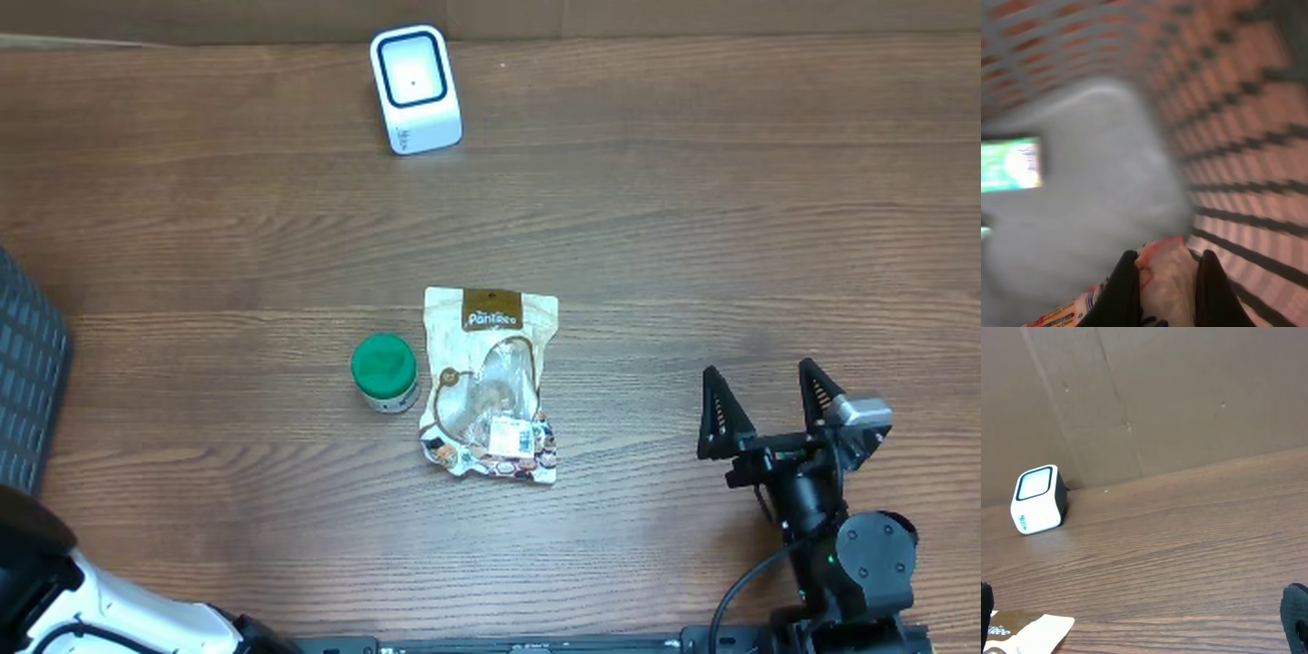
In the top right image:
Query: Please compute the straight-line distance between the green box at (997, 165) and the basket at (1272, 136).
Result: Approximately 10.0 in
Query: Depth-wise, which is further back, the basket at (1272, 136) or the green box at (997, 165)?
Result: The green box
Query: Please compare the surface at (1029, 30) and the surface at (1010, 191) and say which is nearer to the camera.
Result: The surface at (1029, 30)
